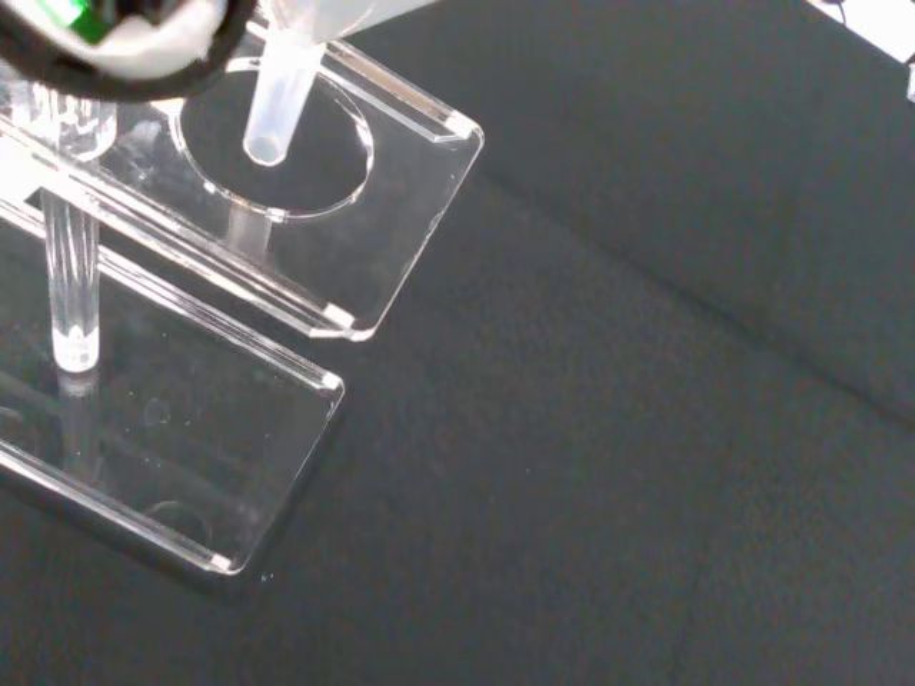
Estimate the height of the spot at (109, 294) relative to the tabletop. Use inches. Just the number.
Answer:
0.0
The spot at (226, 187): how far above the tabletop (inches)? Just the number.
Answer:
7.3
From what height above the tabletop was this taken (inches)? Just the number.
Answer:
13.9
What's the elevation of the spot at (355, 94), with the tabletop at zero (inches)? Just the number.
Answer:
7.3
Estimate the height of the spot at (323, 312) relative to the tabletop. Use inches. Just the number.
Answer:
7.3
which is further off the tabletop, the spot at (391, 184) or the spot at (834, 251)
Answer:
spot at (391, 184)
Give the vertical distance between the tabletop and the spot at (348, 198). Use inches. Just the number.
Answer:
7.4
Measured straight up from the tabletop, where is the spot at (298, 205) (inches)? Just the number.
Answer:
7.3
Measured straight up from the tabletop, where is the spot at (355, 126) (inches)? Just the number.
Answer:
7.3
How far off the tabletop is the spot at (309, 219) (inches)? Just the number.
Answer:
7.3
